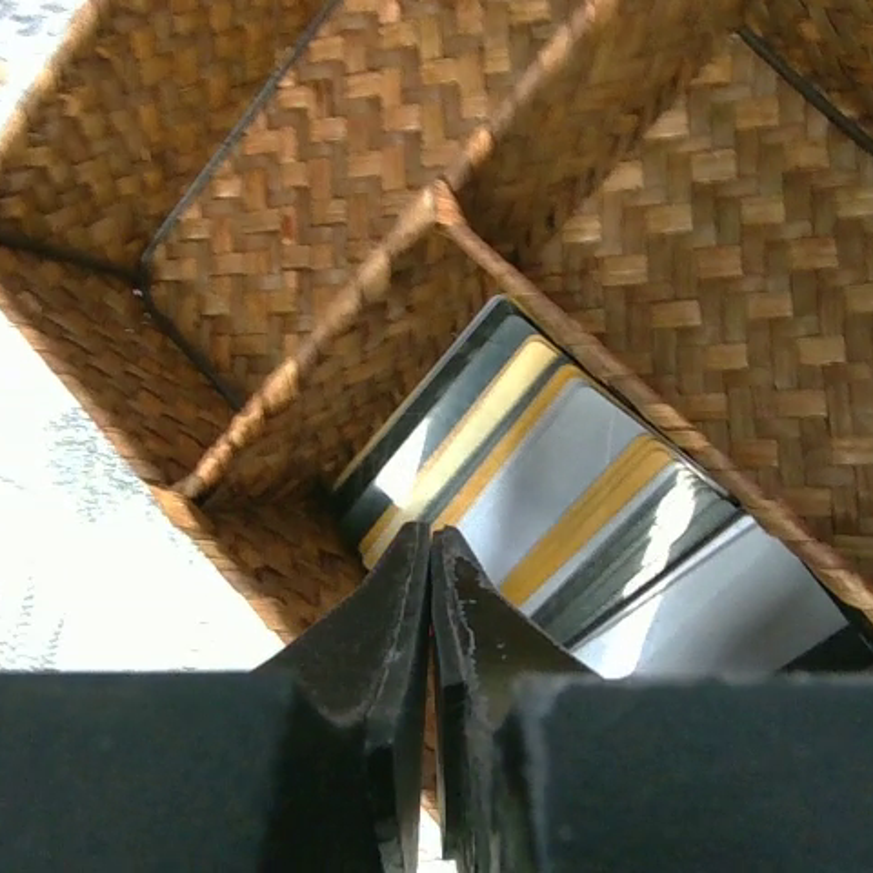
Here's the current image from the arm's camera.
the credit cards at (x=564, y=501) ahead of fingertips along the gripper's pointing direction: 1.8 in
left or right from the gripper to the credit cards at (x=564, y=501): right
